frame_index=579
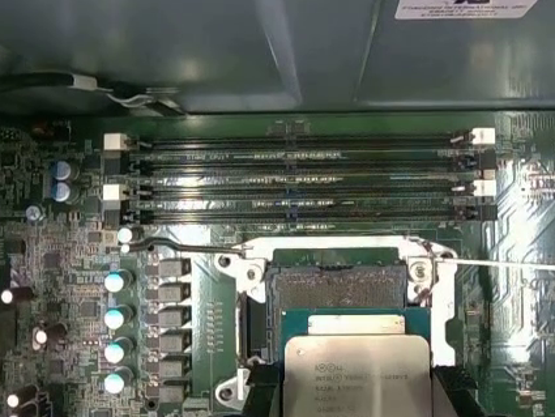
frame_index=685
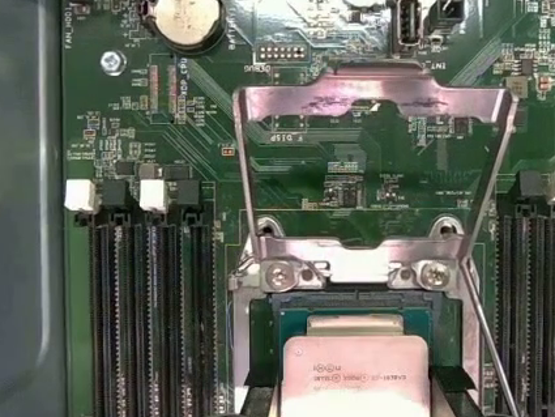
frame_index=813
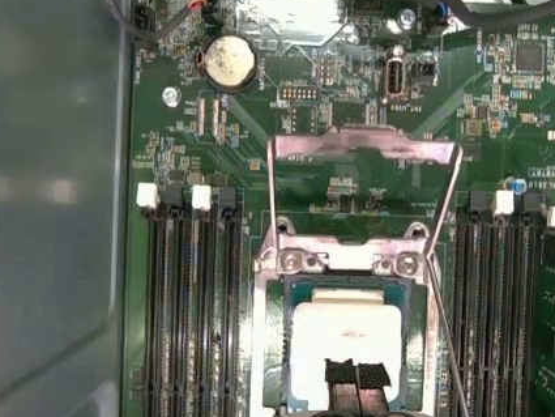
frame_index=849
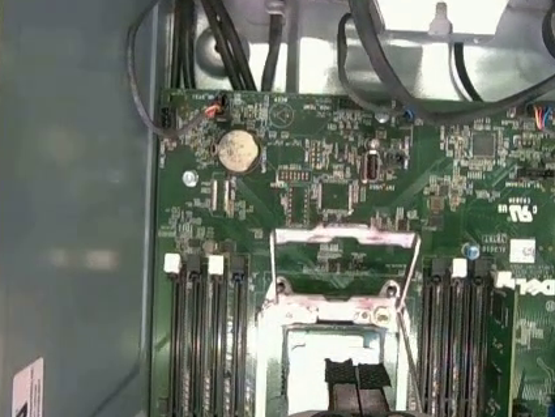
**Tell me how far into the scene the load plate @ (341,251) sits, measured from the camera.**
26.2 cm

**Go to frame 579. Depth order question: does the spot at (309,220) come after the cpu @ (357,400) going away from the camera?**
Yes

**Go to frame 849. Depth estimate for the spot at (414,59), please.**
26.8 cm

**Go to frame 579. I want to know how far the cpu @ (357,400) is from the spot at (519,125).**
13.9 cm

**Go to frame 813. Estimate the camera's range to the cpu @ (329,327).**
20.7 cm

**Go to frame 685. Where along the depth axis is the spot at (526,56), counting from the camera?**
15.3 cm

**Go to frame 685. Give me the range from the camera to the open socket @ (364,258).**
15.7 cm

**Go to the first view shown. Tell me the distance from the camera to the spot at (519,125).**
21.3 cm

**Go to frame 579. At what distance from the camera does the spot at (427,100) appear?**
20.5 cm

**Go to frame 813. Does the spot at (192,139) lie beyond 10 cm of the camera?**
Yes

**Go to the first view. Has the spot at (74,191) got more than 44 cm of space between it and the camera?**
No

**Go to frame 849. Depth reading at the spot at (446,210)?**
25.8 cm

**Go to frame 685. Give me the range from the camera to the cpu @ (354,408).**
14.9 cm

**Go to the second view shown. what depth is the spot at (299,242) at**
16.0 cm

